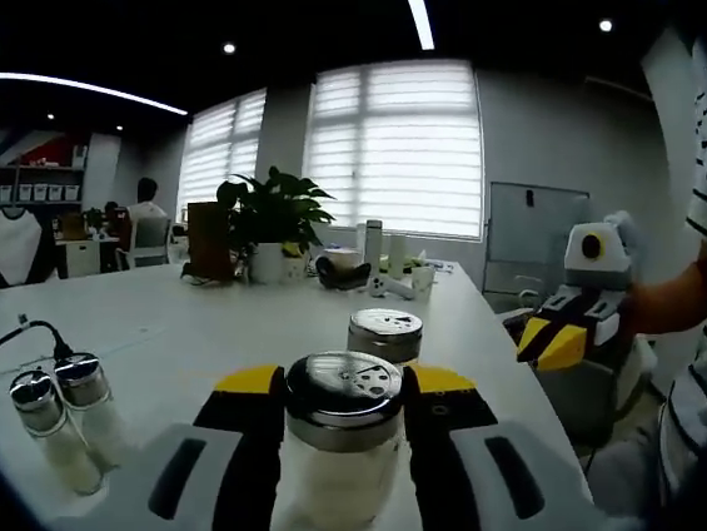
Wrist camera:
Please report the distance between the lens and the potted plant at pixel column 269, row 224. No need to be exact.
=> 762mm.
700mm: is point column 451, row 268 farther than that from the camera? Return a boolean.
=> True
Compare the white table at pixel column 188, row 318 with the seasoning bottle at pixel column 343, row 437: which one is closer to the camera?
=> The closer one is the seasoning bottle.
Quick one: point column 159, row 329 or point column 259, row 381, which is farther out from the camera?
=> The more distant is point column 159, row 329.
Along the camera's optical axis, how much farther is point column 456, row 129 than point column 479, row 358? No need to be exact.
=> It's 1621mm farther away.
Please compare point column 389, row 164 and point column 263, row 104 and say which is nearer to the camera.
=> That's point column 389, row 164.
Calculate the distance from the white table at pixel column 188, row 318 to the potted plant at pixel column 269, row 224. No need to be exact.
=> Approximately 411mm.
